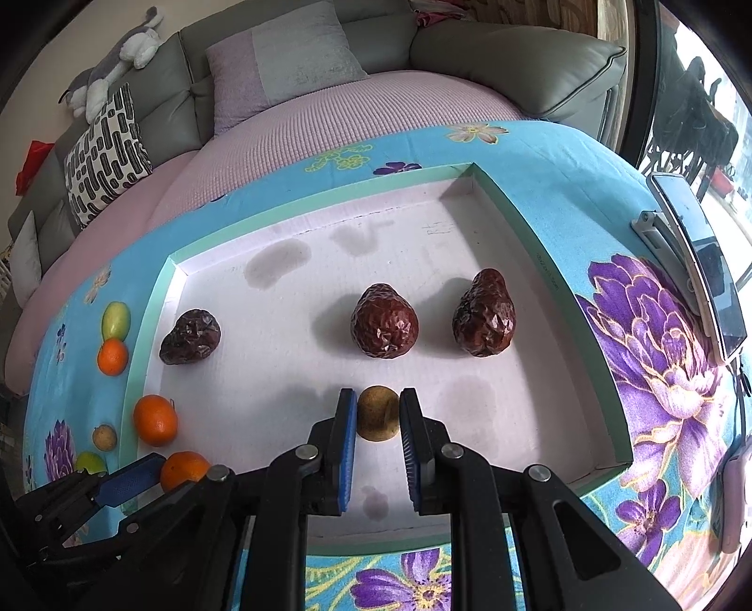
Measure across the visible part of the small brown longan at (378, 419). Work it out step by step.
Physical size ≈ 2.7 cm
Opposite edges: (378, 385), (378, 442)
Apparent size = 442 - 385 = 57 px
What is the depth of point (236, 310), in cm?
20.0
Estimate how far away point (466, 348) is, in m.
0.133
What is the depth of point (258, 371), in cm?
16.9
